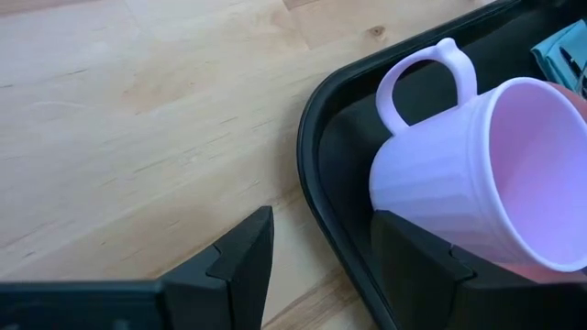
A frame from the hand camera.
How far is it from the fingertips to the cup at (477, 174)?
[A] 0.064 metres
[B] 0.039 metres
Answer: A
